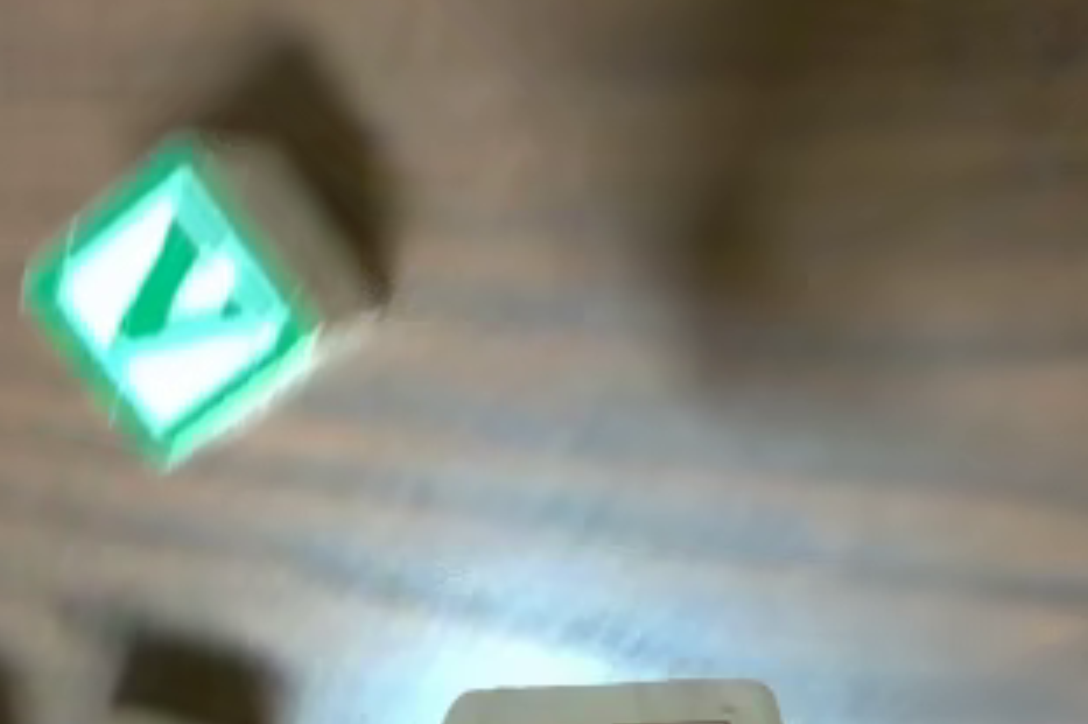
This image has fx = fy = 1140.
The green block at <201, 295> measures 37 mm across.
